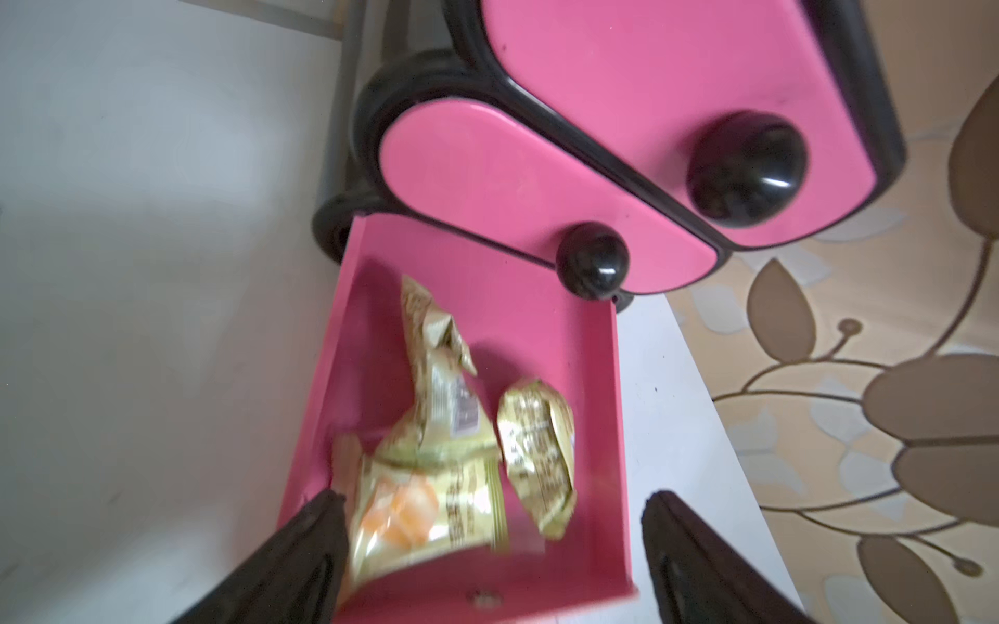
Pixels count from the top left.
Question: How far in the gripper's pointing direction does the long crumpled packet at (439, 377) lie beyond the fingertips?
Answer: 5.7 centimeters forward.

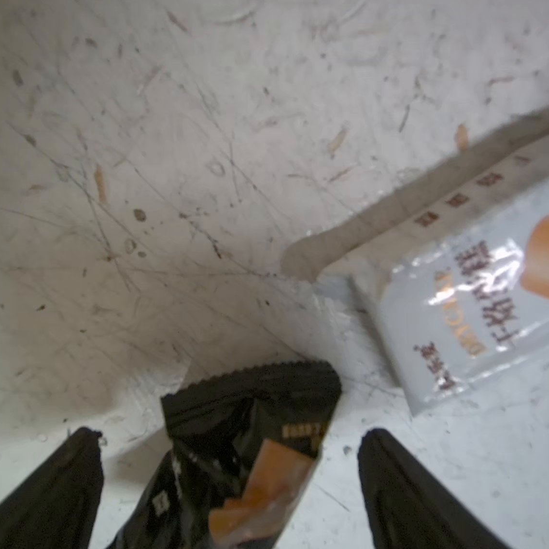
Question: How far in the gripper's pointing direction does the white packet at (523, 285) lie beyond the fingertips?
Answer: 0.6 centimeters forward.

